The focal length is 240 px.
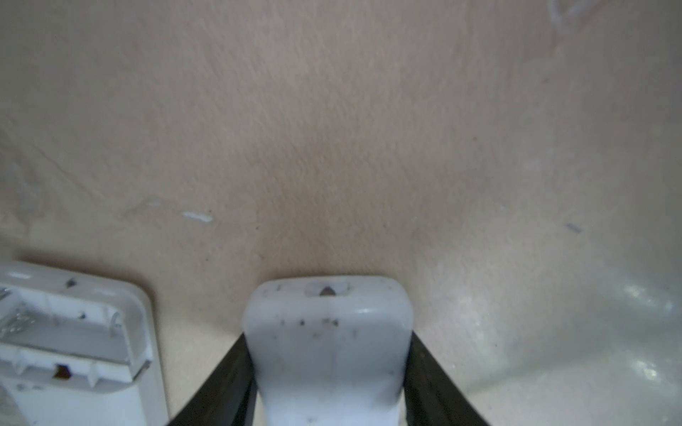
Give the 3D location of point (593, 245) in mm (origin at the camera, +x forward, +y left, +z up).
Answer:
(69, -76, -11)

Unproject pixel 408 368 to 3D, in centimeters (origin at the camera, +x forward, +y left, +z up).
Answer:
(8.2, -2.8, -5.2)

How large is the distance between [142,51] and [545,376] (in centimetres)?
15.8

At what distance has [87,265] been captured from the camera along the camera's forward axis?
3.11 inches

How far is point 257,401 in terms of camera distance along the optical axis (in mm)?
97

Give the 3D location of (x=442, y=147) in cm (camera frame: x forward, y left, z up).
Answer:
(6.1, -2.9, 1.4)

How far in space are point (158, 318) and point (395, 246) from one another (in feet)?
0.279

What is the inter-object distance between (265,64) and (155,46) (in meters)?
0.025

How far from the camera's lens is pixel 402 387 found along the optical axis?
0.080 m

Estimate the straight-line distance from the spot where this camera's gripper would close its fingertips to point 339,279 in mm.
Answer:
35

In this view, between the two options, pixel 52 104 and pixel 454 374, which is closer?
pixel 52 104

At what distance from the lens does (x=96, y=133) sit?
0.207ft

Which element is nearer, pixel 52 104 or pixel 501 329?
pixel 52 104

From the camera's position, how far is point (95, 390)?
3.14 inches

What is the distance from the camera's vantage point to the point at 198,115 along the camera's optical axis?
0.197ft

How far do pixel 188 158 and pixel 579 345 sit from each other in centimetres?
13.9

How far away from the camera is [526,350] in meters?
0.085

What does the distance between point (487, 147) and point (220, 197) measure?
0.073 metres

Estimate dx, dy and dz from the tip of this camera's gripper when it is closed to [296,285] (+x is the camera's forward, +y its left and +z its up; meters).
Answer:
(-0.019, 0.009, 0.027)

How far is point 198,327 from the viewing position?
3.33 inches

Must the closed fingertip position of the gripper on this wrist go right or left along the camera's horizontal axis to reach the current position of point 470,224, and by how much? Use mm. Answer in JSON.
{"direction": "right", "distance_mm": 42}

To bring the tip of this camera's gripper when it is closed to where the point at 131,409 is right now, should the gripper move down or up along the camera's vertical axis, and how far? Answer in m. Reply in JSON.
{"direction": "down", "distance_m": 0.020}

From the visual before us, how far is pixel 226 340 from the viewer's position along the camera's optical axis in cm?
8.7

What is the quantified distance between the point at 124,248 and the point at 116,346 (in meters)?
0.035

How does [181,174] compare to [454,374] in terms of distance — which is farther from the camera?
[454,374]
